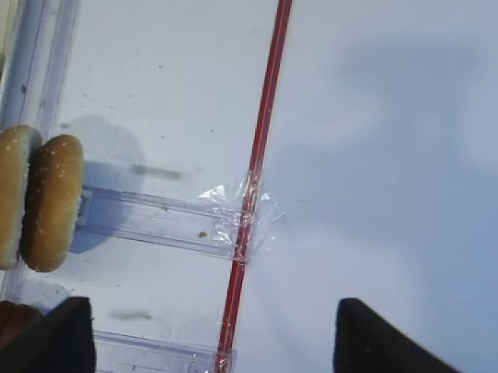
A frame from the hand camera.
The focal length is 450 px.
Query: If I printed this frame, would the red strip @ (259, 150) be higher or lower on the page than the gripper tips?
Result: higher
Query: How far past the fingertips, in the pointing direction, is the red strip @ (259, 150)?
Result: roughly 24.8 centimetres
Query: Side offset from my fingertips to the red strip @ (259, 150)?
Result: right by 3.7 centimetres
